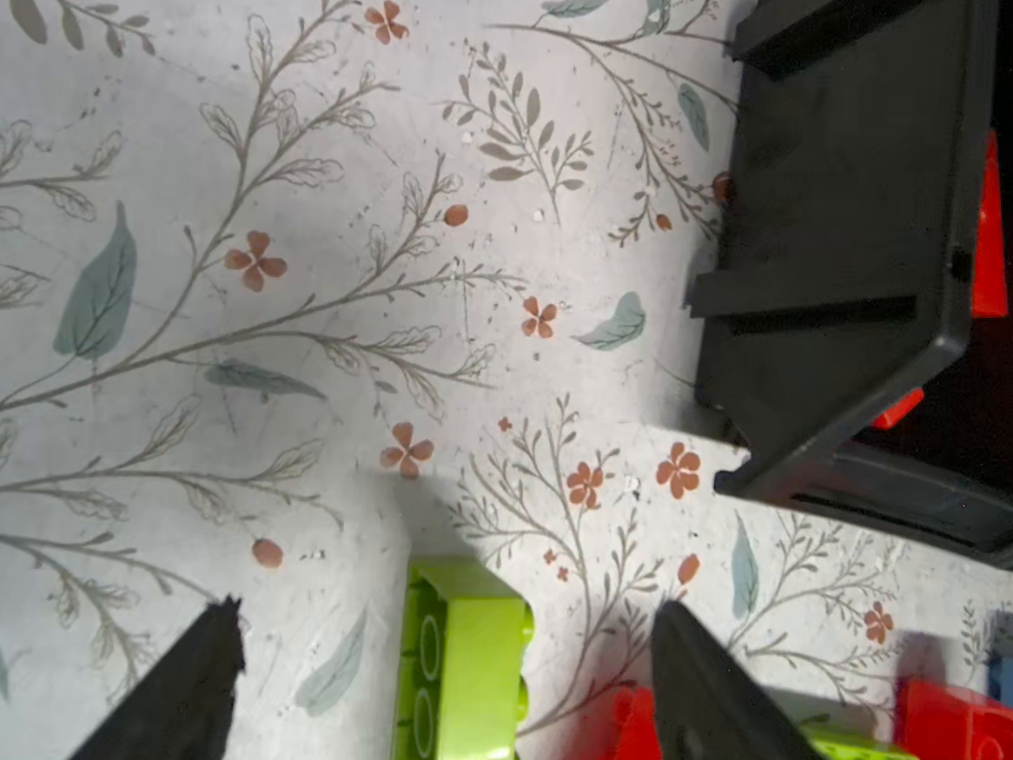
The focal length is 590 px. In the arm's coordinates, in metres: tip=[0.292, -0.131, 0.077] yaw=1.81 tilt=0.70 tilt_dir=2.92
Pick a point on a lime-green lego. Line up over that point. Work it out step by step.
Lime-green lego: pixel (461, 686)
Spot straight below the gripper: (356, 542)
Gap right in the image ≈ 0.015 m
Gap up in the image ≈ -0.021 m
Image right, in the arm's axes = (cos(yaw), sin(yaw)) = (cos(1.81), sin(1.81)) = (-0.237, 0.972)
Image up, in the arm's axes = (-sin(yaw), cos(yaw)) = (-0.972, -0.237)
Move = gap right · image right + gap up · image up = 0.015 · (-0.237, 0.972) + (-0.021) · (-0.972, -0.237) = (0.017, 0.020) m
Goal = tip + move = (0.292, -0.131) + (0.017, 0.020) = (0.309, -0.111) m
Distance to move = √(0.017² + 0.020²) = 0.026 m
Lined up before moving (within 0.02 m)? 0.026 ≥ 0.02, so no
